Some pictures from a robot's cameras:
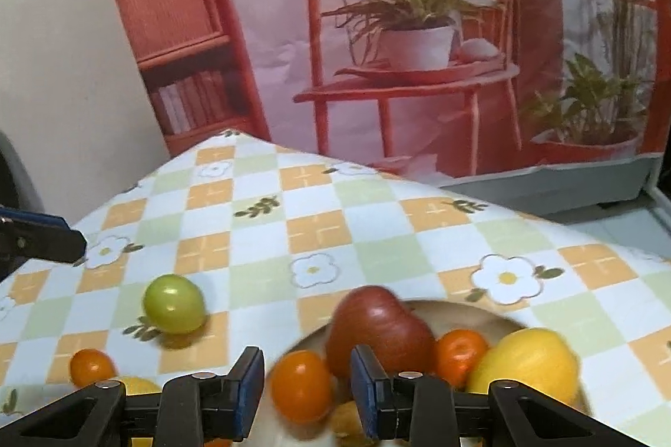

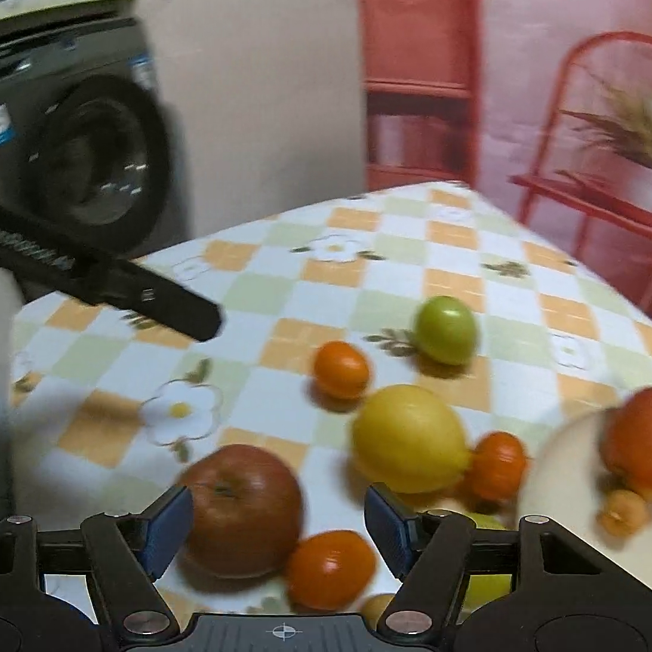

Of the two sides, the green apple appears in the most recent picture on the right.
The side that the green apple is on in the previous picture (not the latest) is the left.
